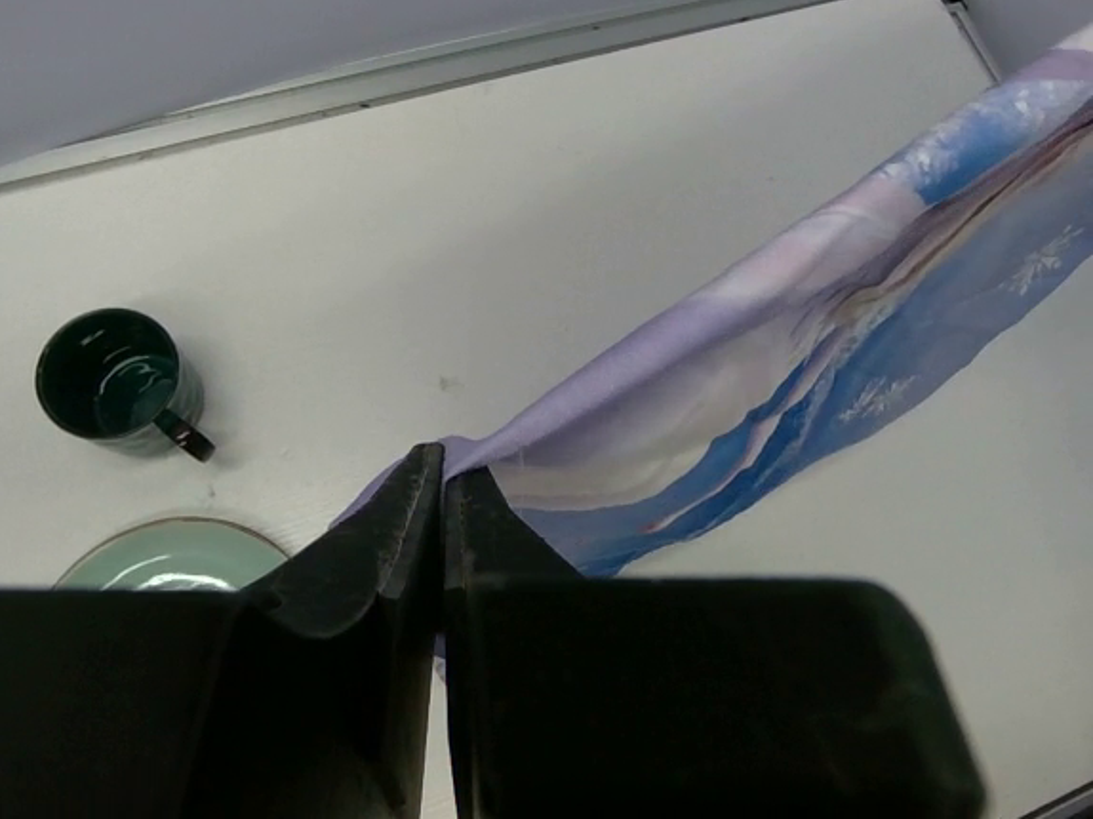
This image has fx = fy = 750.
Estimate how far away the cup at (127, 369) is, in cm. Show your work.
Actual size ≈ 9.3 cm
Edges: (121, 451), (133, 310)
Apparent size = √((133 − 121)² + (451 − 310)²) = 142 px
Distance from the camera = focal length × actual size ÷ apparent size = 750 × 9.3 ÷ 142 = 49.1 cm
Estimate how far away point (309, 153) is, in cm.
63.9
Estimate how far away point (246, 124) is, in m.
0.643
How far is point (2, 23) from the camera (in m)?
0.492
